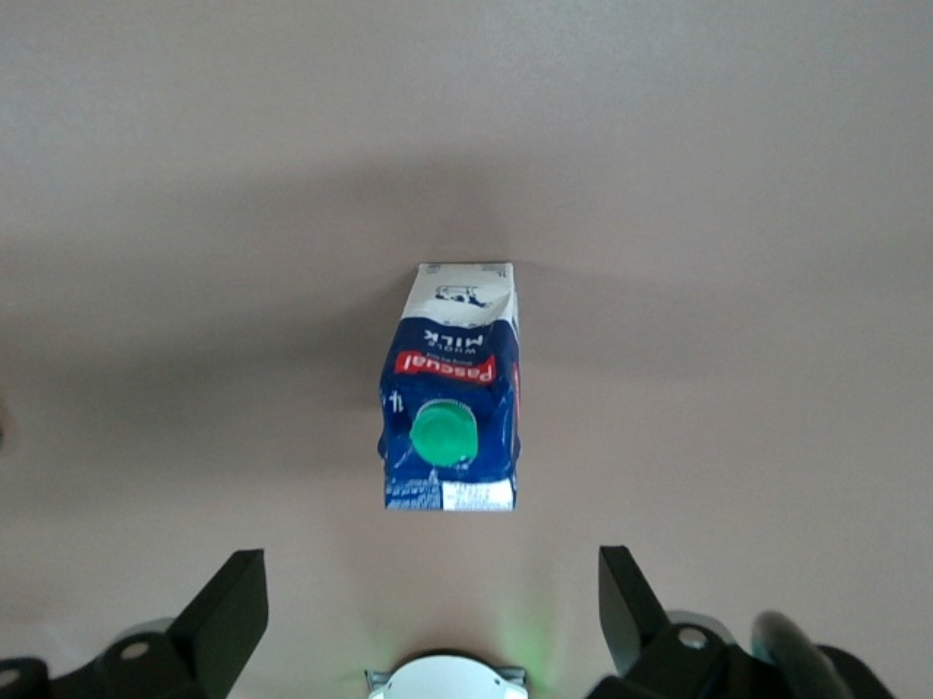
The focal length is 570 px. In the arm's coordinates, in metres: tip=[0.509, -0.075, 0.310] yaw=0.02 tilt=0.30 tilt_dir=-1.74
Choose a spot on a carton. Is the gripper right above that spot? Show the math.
Carton: at (451, 408)
Going straight down, the gripper lands at: (469, 300)
Error right in the image ≈ -0.004 m
Error up in the image ≈ -0.019 m
Image right, in the arm's axes = (cos(yaw), sin(yaw)) = (cos(0.02), sin(0.02)) = (1.000, 0.020)
Image up, in the arm's axes = (-sin(yaw), cos(yaw)) = (-0.020, 1.000)
Move = error right × image right + error up × image up = -0.004 × (1.000, 0.020) + (-0.019) × (-0.020, 1.000) = (-0.004, -0.019) m
New position = tip + move = (0.509, -0.075) + (-0.004, -0.019) = (0.505, -0.094) m
Distance to move = √((-0.004)² + (-0.019)²) = 0.019 m
Lined up (within 0.02 m)? 0.019 < 0.02, so yes
